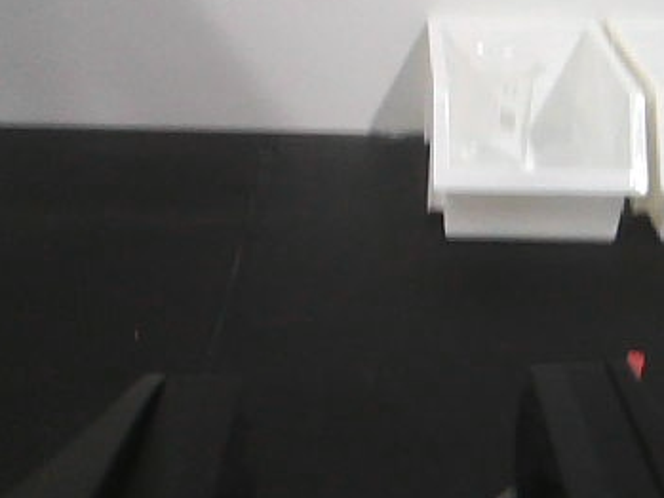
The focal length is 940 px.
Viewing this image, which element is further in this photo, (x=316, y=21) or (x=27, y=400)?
(x=316, y=21)

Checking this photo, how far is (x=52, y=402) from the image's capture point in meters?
0.542

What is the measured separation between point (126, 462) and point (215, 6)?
2.522 ft

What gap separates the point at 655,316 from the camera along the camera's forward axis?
60.7 cm

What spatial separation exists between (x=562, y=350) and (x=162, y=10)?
473 millimetres

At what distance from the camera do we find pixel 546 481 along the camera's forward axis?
10.1cm

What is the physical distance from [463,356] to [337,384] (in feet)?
0.265

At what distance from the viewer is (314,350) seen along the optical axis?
579 mm

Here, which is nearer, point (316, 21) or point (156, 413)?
point (156, 413)

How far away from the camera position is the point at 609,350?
0.578m

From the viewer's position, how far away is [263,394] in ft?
1.788

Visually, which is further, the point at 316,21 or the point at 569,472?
the point at 316,21

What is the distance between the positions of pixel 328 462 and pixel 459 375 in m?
0.105

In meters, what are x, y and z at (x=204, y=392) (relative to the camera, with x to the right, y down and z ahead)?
(-0.015, 0.017, 0.113)

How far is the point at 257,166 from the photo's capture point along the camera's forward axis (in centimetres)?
81.1

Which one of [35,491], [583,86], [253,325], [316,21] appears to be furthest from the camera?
[316,21]

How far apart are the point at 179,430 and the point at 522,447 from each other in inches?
1.66

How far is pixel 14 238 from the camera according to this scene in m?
0.707

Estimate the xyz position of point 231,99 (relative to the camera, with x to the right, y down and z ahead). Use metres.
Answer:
(-0.094, -0.139, 0.871)

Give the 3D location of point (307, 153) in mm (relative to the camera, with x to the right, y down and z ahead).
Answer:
(-22, -85, 831)

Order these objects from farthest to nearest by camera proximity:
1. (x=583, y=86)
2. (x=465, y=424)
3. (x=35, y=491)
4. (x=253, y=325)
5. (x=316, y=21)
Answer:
1. (x=316, y=21)
2. (x=583, y=86)
3. (x=253, y=325)
4. (x=465, y=424)
5. (x=35, y=491)

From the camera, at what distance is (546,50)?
811 mm

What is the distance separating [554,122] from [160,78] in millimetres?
358
